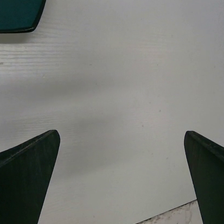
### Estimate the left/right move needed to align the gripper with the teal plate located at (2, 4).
107mm left

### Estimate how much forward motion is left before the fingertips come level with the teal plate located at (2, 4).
107mm

